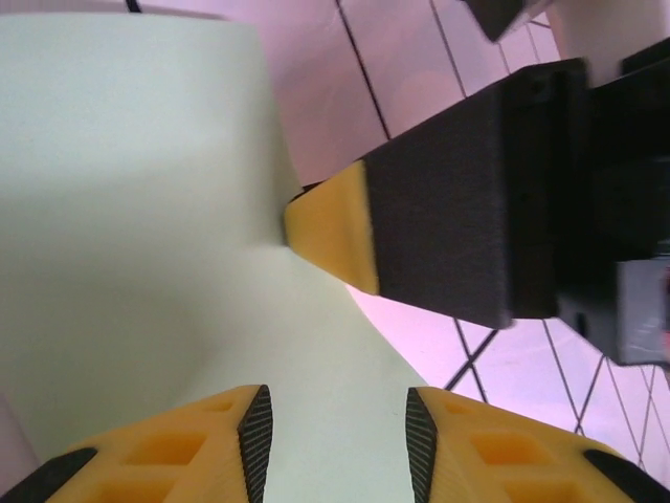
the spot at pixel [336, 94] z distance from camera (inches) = 6.7
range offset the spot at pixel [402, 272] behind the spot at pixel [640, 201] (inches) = 1.0
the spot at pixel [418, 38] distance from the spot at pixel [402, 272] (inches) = 7.1
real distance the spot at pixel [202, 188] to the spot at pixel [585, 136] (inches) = 3.9
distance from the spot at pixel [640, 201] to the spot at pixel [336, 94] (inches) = 4.8
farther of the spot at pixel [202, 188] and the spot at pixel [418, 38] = spot at pixel [418, 38]
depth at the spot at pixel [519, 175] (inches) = 4.0
